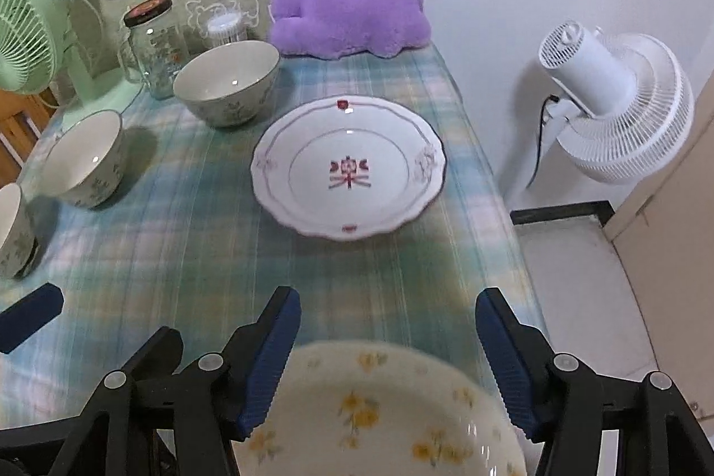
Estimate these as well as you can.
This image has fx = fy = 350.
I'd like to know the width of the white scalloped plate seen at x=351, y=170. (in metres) 0.170 metres
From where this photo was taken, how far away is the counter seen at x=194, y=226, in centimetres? 28.7 centimetres
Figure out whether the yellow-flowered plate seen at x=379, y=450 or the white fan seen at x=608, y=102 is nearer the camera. the yellow-flowered plate
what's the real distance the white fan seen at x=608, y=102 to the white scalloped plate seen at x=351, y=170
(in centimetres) 41.7 centimetres
